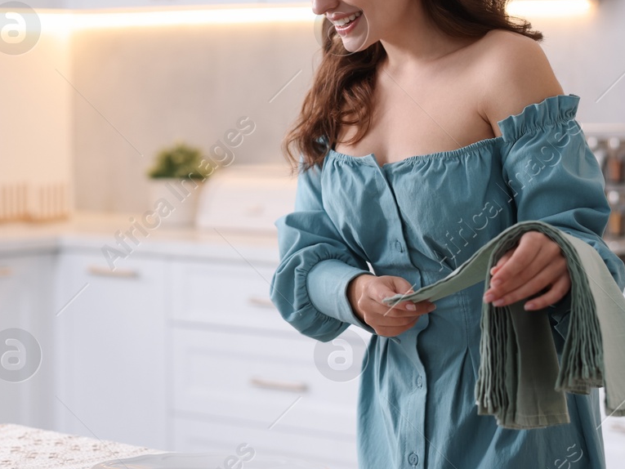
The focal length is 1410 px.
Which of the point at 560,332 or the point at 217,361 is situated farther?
the point at 217,361

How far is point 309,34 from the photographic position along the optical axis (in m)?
4.05

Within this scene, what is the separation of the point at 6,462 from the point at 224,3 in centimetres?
247

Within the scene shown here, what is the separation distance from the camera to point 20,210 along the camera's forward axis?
173 inches

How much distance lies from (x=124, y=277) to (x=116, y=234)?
0.19 metres

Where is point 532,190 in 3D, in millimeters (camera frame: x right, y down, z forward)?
(251, -51, 1643)

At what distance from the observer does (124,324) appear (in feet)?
12.6

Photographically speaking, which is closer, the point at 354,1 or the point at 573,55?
the point at 354,1

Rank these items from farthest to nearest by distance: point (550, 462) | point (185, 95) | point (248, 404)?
point (185, 95) > point (248, 404) > point (550, 462)

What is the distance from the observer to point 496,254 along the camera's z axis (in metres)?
1.43

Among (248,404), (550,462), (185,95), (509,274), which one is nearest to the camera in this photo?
(509,274)

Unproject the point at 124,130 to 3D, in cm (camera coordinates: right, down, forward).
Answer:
(-61, -34, 451)

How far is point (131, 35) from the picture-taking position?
4.46m

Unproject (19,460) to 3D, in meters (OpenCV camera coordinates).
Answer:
(-0.33, 0.26, 1.58)

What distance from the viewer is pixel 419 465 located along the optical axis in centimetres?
176

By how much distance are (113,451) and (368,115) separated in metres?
0.55

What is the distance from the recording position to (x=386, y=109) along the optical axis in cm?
185

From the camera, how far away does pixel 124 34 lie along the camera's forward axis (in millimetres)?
4477

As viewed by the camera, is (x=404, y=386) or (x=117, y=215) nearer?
(x=404, y=386)

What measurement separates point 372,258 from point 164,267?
194cm

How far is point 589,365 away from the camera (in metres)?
1.38

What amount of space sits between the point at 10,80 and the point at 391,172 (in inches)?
115

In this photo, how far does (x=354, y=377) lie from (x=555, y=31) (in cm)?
103
